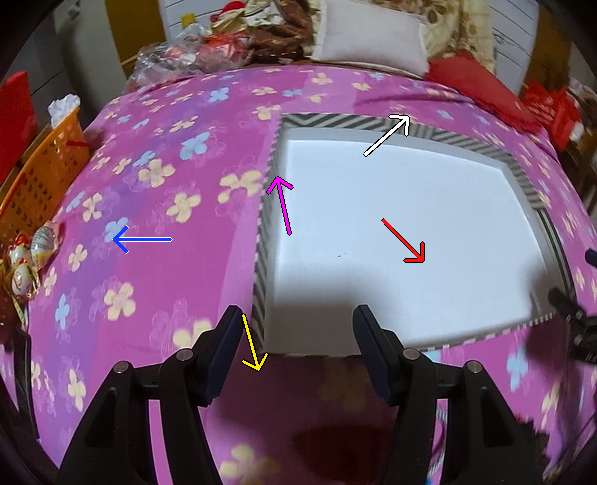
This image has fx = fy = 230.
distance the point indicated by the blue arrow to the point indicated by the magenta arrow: 18.7 centimeters
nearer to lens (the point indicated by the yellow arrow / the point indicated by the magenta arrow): the point indicated by the yellow arrow
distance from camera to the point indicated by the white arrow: 28.9 centimeters
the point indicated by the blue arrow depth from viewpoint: 18.7 centimeters
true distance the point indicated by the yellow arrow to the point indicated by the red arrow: 14.7 centimeters
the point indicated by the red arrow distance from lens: 16.5 centimeters
